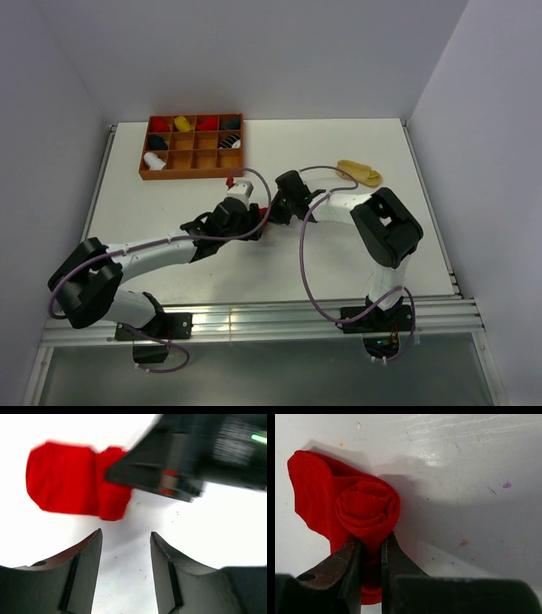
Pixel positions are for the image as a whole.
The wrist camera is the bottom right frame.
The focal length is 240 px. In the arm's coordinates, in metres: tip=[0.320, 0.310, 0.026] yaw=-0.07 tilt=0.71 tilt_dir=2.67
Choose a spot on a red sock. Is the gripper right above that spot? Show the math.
Red sock: pixel (365, 504)
Spot straight below the gripper: (388, 521)
Offset right in the image ≈ 0.003 m
Offset up in the image ≈ 0.027 m
Image right, in the arm's axes = (cos(yaw), sin(yaw)) = (cos(-0.07), sin(-0.07)) = (0.998, -0.070)
Image up, in the arm's axes = (-sin(yaw), cos(yaw)) = (0.070, 0.998)
Move = offset right × image right + offset up × image up = 0.003 × (0.998, -0.070) + 0.027 × (0.070, 0.998) = (0.005, 0.027) m
Target = tip + move = (0.320, 0.310) + (0.005, 0.027) = (0.325, 0.337) m
Length of the move = √(0.005² + 0.027²) = 0.027 m
Lined up (within 0.02 m)? 0.027 ≥ 0.02, so no
